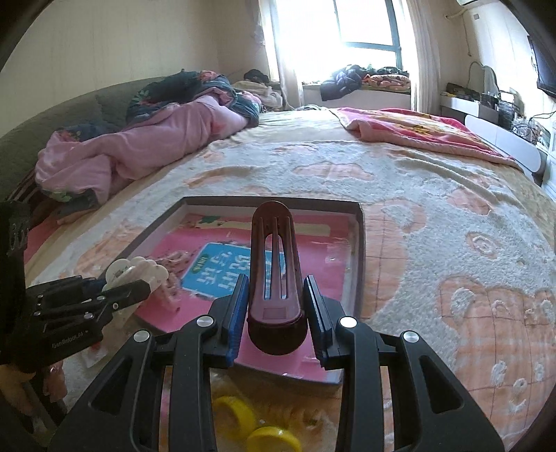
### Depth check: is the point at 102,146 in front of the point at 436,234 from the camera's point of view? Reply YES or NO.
NO

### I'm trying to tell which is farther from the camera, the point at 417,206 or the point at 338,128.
The point at 338,128

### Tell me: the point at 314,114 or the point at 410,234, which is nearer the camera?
The point at 410,234

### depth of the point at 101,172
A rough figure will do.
54 centimetres

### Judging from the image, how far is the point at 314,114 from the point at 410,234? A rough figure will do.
121 centimetres

